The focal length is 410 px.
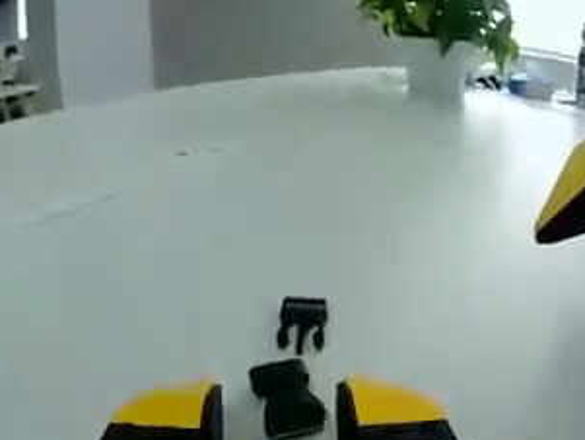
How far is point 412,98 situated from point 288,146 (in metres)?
0.48

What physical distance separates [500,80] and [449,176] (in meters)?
1.07

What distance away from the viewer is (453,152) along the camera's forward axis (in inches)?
16.62

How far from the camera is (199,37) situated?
9.928 ft

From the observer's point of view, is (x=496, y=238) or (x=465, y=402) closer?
(x=465, y=402)

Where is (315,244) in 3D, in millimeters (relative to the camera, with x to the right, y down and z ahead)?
(13, 14, 234)

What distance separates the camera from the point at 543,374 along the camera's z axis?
0.439 feet

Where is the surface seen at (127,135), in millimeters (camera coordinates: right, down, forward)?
(-206, -105, 479)

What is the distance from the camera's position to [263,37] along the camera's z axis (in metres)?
2.69

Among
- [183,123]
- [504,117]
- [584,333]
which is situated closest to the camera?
[584,333]

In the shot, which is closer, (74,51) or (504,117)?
(504,117)

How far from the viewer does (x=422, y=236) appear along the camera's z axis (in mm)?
244

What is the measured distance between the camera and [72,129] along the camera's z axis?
53.2 cm

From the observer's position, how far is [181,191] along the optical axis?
0.31 meters

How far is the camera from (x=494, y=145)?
46.3cm

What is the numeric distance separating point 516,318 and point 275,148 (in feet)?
0.99

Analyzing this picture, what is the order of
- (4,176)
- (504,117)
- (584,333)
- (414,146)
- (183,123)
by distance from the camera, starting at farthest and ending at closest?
(504,117) → (183,123) → (414,146) → (4,176) → (584,333)

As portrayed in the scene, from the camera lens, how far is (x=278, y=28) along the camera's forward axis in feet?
8.54

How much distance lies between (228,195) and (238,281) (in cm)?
11.3

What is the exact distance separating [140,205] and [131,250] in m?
0.07

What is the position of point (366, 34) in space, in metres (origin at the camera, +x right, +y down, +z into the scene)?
(0.462, -1.113, 2.286)

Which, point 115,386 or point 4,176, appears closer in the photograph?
point 115,386

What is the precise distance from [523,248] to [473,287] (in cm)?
6.4
